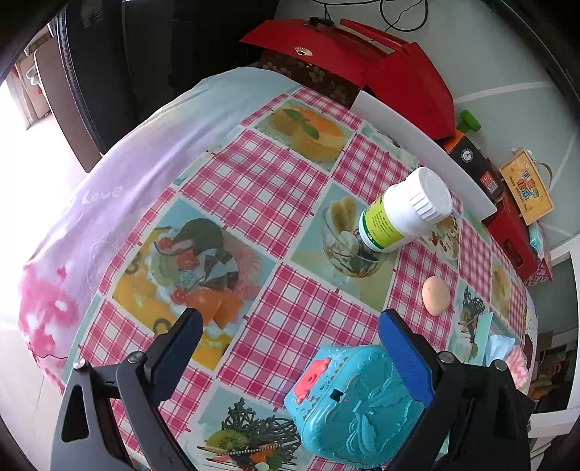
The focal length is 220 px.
- How far back from the lens is the spot at pixel <213, 118>? Answer in centimetres. Number only.
= 24.3
- The spot at pixel <345, 436> — depth? Answer in centimetres. Number only.
= 9.1
- Which one is more distant from the lens: the spot at pixel <185, 200> or the spot at pixel <330, 250>?
= spot at pixel <330, 250>
- Straight-line distance, the spot at pixel <359, 265> to the spot at pixel <425, 380>? Answer in centimetres. Number only.
= 17.5
- how far is it the spot at pixel <330, 250> to the spot at pixel <213, 118>
Answer in centimetres. Number only.
= 22.3
- In this image, which is closer: the spot at pixel <359, 265> or the spot at pixel <311, 130>?
= spot at pixel <359, 265>
- Straight-line distance, the spot at pixel <345, 436> to the spot at pixel <311, 130>? Answer in centimetres. Number only.
= 33.4
